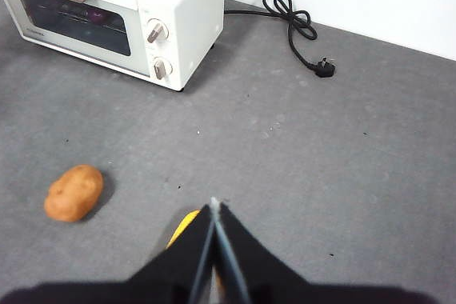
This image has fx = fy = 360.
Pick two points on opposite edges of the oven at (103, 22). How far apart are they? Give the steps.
Actual span ≈ 40.8 cm
Edges: (14, 22), (223, 22)
Span in the image = 223 − 14 = 209 px
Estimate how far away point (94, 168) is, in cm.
54.8
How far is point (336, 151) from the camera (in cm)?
63.0
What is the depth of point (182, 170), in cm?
59.6
